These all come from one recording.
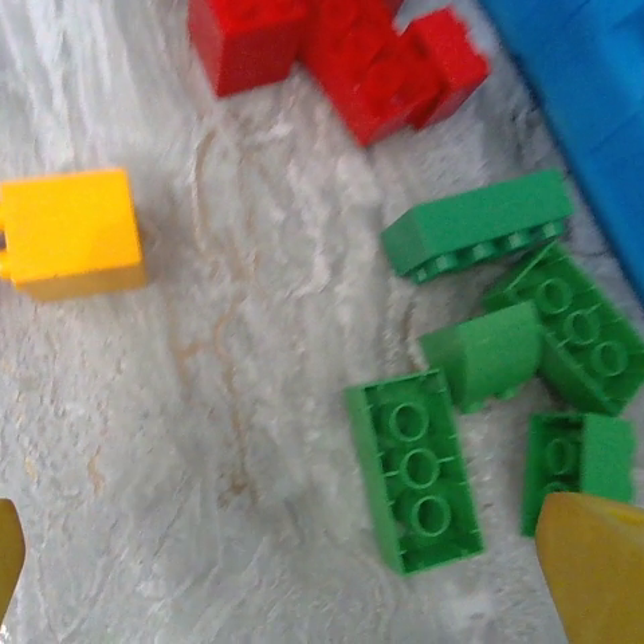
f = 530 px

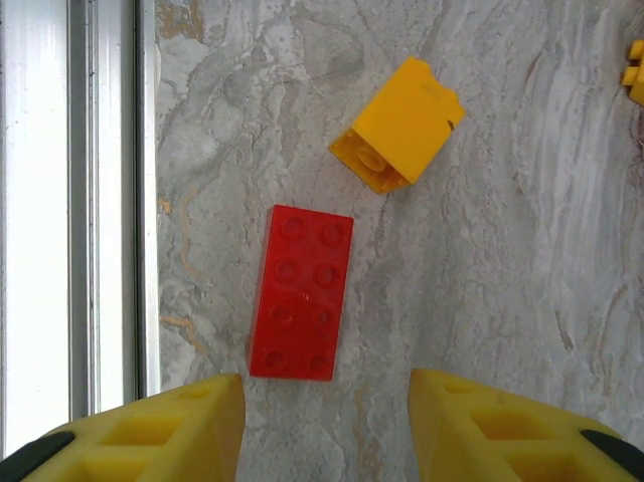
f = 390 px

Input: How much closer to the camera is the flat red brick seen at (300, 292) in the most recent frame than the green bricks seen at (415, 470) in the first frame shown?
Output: 35 millimeters
